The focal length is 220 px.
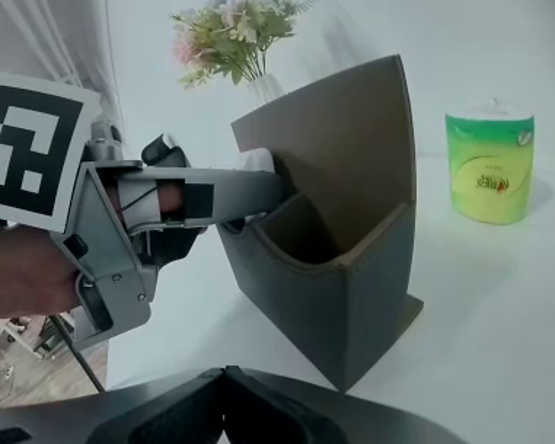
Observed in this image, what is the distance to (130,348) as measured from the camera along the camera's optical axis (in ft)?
0.681

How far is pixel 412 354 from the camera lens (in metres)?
0.128

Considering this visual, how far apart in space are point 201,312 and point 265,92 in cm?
32.3

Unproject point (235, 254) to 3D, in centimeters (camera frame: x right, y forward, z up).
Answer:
(-3.8, 19.8, -2.9)

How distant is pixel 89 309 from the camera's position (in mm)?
98

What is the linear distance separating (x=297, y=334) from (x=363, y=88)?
15.0 cm

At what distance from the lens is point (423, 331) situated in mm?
140

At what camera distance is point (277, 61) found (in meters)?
0.518

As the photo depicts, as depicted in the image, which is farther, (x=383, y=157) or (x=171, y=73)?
(x=171, y=73)

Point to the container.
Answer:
[341,255]

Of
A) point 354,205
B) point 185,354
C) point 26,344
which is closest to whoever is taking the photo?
point 354,205

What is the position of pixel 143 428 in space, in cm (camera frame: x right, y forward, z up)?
(-3.4, 3.7, -5.7)

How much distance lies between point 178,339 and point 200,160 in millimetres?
1306

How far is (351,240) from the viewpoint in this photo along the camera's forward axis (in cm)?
14.1

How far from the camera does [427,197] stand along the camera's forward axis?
278 mm

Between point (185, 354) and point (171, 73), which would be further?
point (171, 73)

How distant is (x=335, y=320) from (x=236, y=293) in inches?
6.53

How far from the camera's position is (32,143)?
0.184 ft
